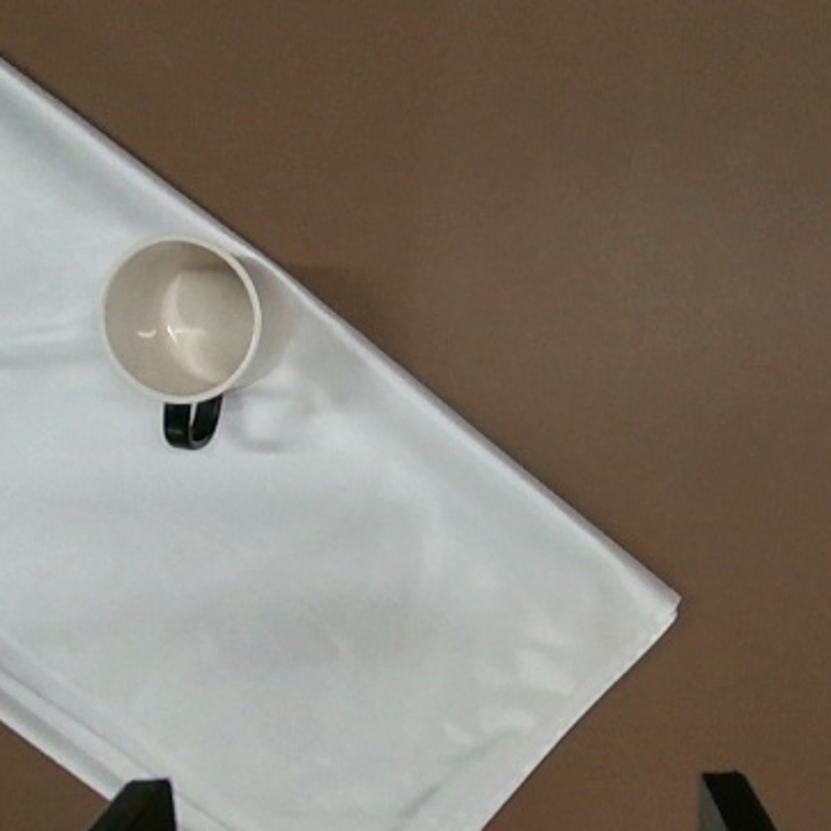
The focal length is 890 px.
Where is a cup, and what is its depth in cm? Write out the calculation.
Position in the image: (184, 324)
Edges: (185, 239), (185, 448)
Size in pixels = 448 - 239 = 209 px
Actual size ≈ 13.3 cm
Depth = focal length * actual size / size in pixels = 890 * 13.3 / 209 = 56.6 cm
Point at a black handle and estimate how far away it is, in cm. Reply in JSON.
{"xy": [189, 428], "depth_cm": 57.6}
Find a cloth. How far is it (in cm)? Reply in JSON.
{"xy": [334, 620], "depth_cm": 60.3}
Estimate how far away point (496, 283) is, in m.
0.579
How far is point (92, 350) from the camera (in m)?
0.589
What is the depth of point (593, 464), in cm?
59.0
